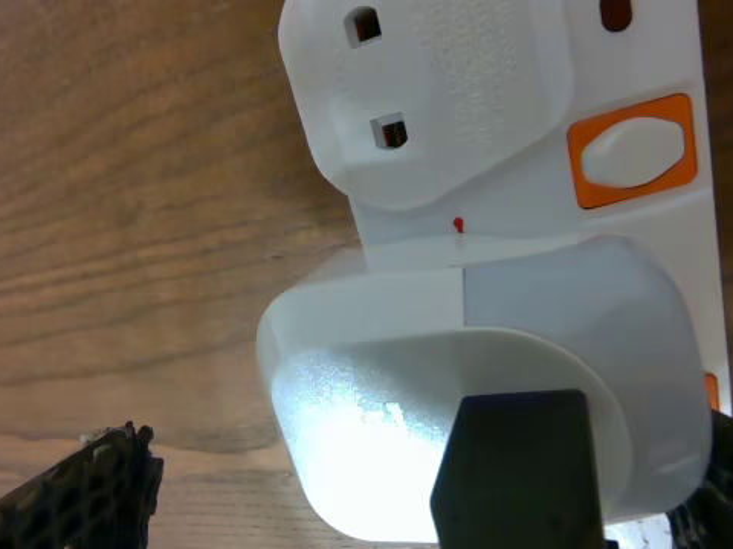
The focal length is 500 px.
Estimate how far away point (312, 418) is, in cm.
7.8
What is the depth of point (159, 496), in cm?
19.2
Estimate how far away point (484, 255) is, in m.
0.077
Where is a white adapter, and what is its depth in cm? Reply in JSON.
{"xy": [506, 115], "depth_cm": 8.2}
